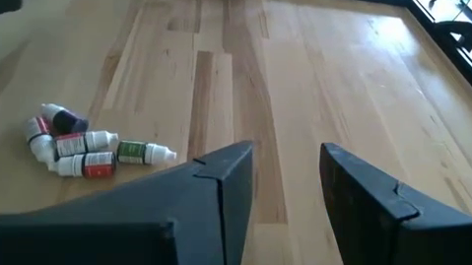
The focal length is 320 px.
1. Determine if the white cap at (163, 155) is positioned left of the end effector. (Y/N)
Y
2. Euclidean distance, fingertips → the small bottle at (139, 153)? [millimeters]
The fingertips are 205 mm from the small bottle at (139, 153).
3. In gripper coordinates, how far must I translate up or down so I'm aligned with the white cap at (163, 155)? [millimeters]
For the arm to point straight at the white cap at (163, 155), its up/down shift in the gripper's own frame is 89 mm down.
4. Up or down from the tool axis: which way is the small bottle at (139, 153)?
In the gripper's frame, pointing straight at the small bottle at (139, 153) requires the gripper to move down.
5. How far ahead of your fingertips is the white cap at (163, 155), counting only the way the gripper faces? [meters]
0.152 m.
